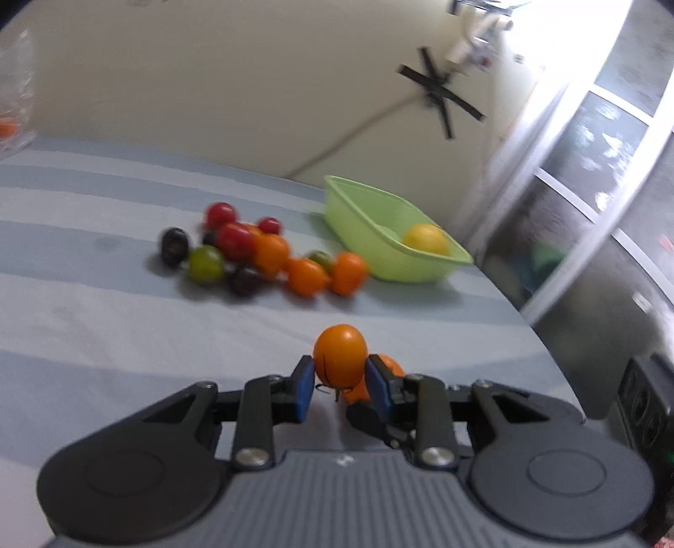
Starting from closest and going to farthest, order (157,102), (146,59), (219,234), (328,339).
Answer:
(328,339) → (219,234) → (146,59) → (157,102)

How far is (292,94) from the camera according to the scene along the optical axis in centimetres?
38.8

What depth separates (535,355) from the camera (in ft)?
1.291

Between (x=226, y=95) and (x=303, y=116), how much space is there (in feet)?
0.404

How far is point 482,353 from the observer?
1.062 ft

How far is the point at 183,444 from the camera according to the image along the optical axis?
5.9cm

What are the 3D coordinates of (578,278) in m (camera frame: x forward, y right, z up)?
(0.477, 0.441, 0.024)

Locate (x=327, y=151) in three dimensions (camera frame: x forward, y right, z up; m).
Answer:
(0.481, -0.030, 0.227)

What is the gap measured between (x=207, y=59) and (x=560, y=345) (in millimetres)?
757

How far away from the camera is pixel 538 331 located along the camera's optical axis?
21.30 inches

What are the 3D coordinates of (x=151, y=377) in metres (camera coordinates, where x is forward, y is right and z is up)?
(0.139, -0.104, -0.046)

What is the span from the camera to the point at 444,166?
1.958ft

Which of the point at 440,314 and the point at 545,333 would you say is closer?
the point at 440,314

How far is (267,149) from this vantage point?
0.437 m

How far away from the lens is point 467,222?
0.696 metres

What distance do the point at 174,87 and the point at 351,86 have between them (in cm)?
26.4

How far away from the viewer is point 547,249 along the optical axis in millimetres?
568

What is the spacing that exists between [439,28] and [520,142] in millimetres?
325

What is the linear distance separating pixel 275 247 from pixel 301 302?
4.8cm

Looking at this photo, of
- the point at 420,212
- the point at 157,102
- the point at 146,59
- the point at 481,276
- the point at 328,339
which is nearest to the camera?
the point at 328,339

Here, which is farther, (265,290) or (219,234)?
(265,290)

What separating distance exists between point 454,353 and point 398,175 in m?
0.395

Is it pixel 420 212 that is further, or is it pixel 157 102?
pixel 420 212
